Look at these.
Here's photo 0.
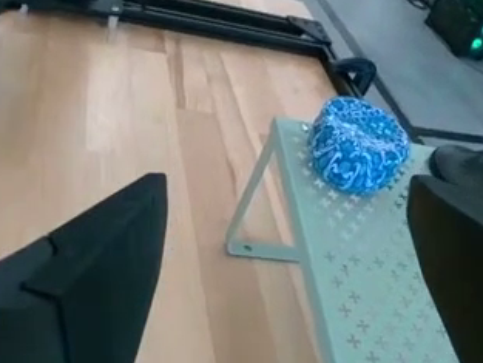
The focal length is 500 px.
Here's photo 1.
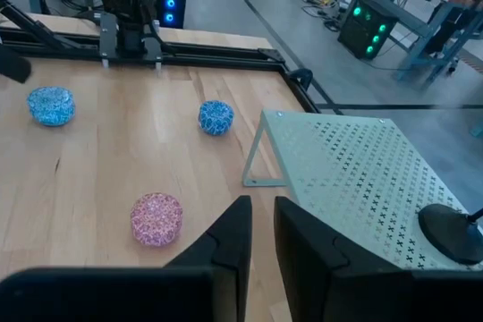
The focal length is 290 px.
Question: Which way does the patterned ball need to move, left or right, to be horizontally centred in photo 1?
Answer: right

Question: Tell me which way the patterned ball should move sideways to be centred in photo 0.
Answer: left

